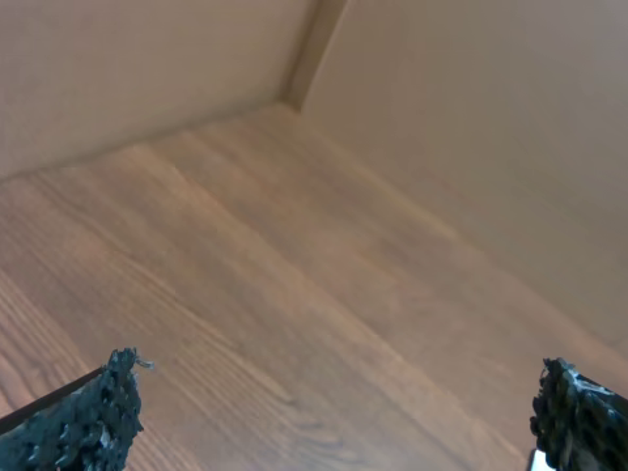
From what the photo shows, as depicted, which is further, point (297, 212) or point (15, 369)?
point (297, 212)

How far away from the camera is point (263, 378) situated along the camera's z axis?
0.503 m

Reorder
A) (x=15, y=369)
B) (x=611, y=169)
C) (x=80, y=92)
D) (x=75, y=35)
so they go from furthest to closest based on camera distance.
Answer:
1. (x=611, y=169)
2. (x=80, y=92)
3. (x=75, y=35)
4. (x=15, y=369)

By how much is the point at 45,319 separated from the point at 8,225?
0.143 m

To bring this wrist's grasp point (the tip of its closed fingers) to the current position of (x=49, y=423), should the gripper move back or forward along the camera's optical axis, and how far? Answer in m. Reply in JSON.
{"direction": "back", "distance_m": 0.024}

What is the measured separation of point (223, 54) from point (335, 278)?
0.439 m

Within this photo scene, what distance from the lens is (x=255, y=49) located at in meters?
0.816

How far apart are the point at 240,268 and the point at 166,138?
11.69 inches

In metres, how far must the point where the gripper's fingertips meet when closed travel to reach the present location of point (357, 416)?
0.455

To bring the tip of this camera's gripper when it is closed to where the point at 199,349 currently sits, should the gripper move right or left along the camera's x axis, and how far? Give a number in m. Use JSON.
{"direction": "left", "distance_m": 0.137}

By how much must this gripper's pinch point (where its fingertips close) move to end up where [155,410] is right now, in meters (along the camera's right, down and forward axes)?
(-0.166, 0.143, 0.344)

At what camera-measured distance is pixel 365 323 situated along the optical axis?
61.4cm

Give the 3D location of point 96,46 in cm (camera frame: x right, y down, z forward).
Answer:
(-27.4, -23.9, 55.4)

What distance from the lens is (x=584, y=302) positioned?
2.589 feet

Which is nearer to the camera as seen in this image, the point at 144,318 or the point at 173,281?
the point at 144,318

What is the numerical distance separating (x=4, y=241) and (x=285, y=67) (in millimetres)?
642

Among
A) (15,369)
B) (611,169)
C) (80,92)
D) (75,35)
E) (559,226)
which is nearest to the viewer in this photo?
(15,369)

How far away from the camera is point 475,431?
1.807ft

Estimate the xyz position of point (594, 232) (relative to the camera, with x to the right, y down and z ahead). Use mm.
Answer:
(508, -6, 731)

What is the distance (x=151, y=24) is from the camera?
596 mm

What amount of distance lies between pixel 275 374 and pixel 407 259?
13.48 inches

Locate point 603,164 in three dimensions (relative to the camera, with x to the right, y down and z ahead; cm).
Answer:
(49.2, -12.1, 68.4)

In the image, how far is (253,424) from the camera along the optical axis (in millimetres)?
461

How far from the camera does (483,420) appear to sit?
0.565 metres

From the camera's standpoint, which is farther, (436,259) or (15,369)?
(436,259)

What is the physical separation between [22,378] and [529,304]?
0.783 meters

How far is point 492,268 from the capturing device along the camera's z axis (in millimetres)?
826
